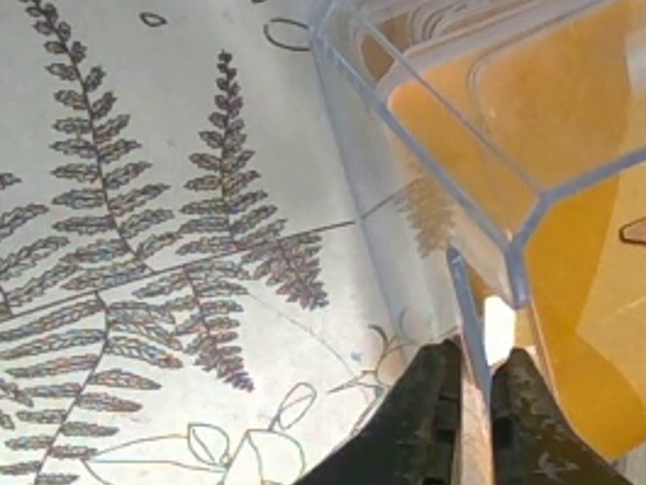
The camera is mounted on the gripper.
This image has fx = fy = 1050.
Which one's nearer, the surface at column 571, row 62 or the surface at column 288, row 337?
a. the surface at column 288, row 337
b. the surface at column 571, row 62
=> b
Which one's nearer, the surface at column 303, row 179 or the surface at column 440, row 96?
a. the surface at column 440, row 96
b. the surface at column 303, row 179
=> a
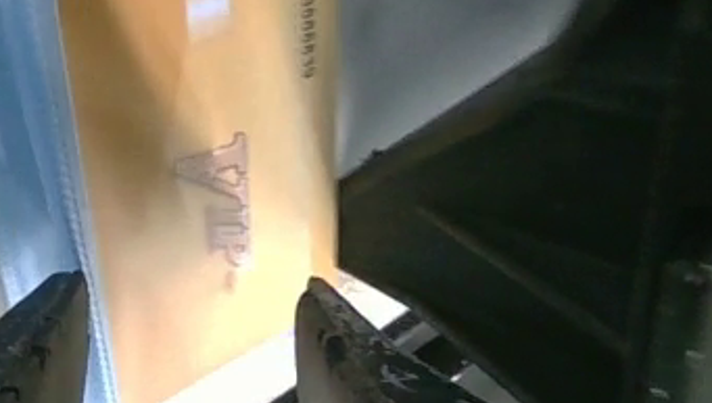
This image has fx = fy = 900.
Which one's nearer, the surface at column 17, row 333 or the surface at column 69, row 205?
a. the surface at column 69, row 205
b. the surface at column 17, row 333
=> b
